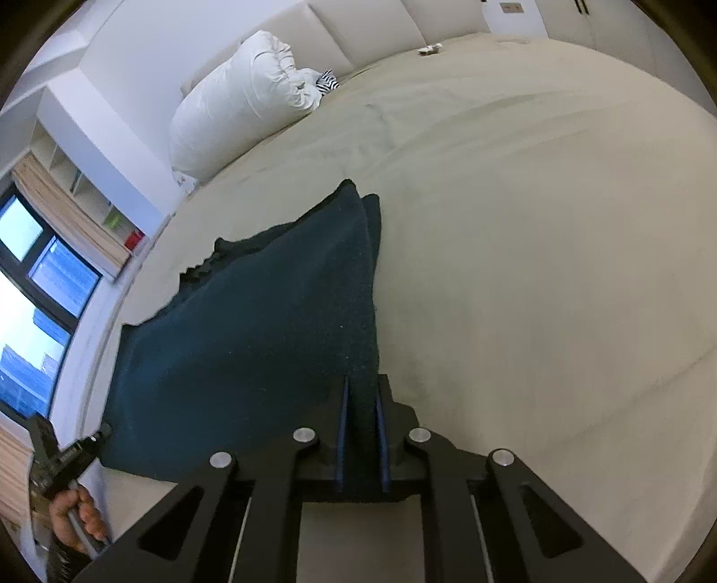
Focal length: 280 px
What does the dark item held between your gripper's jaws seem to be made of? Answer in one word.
Fabric
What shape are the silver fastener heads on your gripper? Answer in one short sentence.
They are round.
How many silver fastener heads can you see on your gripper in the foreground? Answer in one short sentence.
There are four silver fastener heads.
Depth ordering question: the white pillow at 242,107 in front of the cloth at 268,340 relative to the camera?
No
